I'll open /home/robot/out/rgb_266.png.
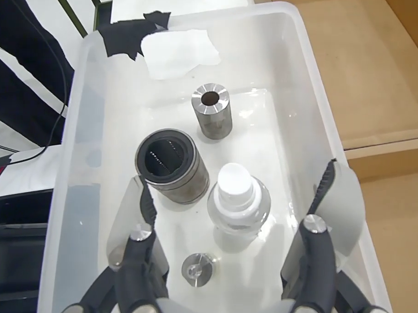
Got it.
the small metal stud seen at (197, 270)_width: 2.4 centimeters.
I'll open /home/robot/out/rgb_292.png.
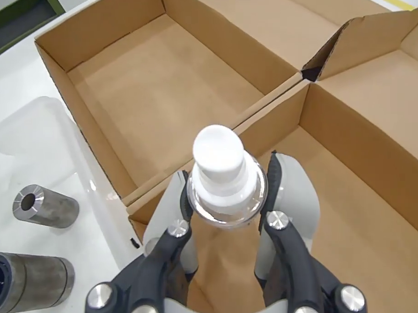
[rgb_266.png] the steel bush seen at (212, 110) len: 6.1 centimeters.
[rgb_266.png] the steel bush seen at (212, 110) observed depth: 21.2 centimeters.
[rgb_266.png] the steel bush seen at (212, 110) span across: 3.5 centimeters.
